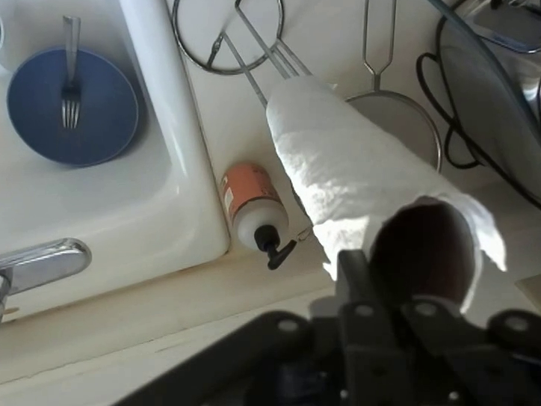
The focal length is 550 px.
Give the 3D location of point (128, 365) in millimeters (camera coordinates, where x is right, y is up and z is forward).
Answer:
(-187, -214, 714)

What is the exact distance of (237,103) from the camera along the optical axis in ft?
2.190

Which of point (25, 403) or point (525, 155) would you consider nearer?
point (525, 155)

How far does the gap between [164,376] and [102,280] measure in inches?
27.69

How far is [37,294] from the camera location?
0.752 metres

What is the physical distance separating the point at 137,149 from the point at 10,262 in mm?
230

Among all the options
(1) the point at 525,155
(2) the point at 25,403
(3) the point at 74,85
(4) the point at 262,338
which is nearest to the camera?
(4) the point at 262,338

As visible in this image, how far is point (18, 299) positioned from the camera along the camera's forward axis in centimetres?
74.9

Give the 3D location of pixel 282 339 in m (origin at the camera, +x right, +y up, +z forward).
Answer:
(0.003, -0.029, 0.114)

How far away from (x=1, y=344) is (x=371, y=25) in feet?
2.153

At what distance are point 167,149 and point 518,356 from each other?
2.072ft

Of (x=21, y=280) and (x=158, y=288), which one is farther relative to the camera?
(x=158, y=288)

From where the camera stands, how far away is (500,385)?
92mm

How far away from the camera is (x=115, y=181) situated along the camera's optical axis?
0.767m

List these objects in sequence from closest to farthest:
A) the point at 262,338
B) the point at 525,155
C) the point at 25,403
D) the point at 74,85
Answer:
the point at 262,338 < the point at 525,155 < the point at 25,403 < the point at 74,85

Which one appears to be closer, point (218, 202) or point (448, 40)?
point (448, 40)

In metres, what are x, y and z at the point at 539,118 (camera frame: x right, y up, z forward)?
(0.275, 0.086, 0.568)

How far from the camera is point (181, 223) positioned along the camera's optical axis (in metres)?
0.747

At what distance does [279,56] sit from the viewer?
0.649 meters

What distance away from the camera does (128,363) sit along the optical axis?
71.9 centimetres

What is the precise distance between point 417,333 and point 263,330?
3.3 centimetres

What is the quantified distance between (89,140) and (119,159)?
1.92 inches

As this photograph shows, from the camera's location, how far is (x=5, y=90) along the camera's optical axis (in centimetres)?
76.6
